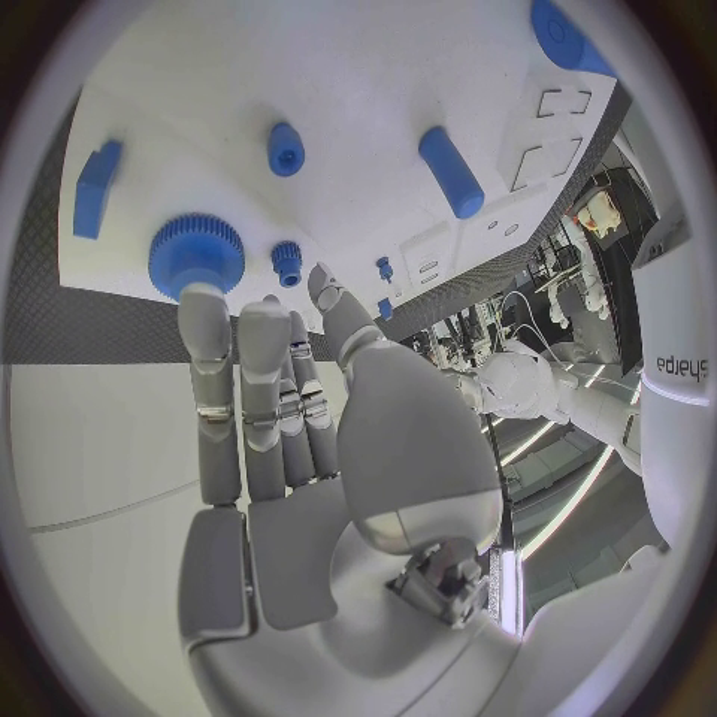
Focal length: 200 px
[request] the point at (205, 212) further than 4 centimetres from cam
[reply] Yep
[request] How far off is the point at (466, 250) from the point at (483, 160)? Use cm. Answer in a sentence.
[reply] distance from the point at (483, 160) to the point at (466, 250) is roughly 13.7 centimetres
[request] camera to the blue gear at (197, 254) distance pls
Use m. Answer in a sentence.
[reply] The z-distance from the camera to the blue gear at (197, 254) is 0.086 metres.
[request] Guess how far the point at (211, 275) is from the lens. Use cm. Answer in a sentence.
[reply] The point at (211, 275) lies at roughly 9.6 centimetres from the camera.
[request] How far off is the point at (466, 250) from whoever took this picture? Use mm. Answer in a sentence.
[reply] The camera is separated from the point at (466, 250) by 222 millimetres.
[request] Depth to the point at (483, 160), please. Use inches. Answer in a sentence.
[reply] The estimated depth of the point at (483, 160) from the camera is 3.8 inches.
